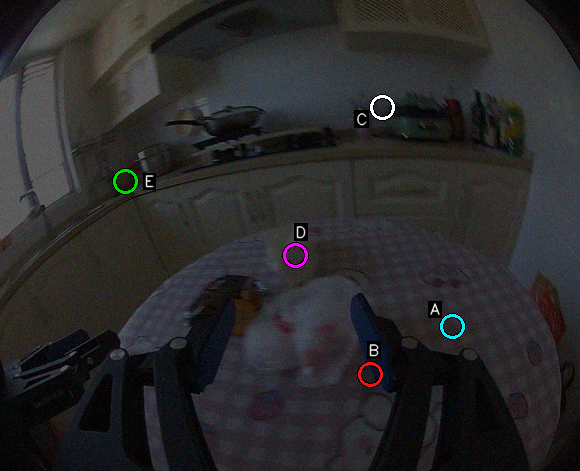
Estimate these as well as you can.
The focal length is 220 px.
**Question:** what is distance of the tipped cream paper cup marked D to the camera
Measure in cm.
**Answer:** 27.3 cm.

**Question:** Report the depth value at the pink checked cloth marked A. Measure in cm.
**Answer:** 17.3 cm.

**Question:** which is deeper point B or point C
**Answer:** Point C.

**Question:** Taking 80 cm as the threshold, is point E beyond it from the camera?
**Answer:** Yes.

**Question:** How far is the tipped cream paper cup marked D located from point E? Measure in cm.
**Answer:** 191.2 cm.

